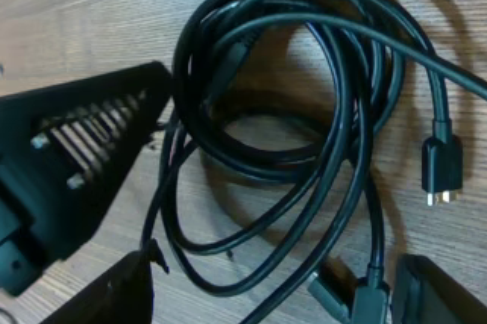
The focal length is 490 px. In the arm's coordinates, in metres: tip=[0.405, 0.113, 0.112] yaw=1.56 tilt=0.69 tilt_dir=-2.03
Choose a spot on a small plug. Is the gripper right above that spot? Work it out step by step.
Small plug: pixel (370, 302)
Spot straight below the gripper: (461, 154)
Error right in the picture ≈ -0.030 m
Error up in the picture ≈ -0.067 m
Picture right, in the arm's axes = (cos(yaw), sin(yaw)) = (cos(1.56), sin(1.56)) = (0.011, 1.000)
Picture up, in the arm's axes = (-sin(yaw), cos(yaw)) = (-1.000, 0.011)
Move = error right × picture right + error up × picture up = -0.030 × (0.011, 1.000) + (-0.067) × (-1.000, 0.011) = (0.067, -0.031) m
New position = tip + move = (0.405, 0.113) + (0.067, -0.031) = (0.472, 0.082) m
Distance to move = √(0.067² + (-0.031)²) = 0.074 m
Lined up (within 0.02 m)? 0.074 ≥ 0.02, so no
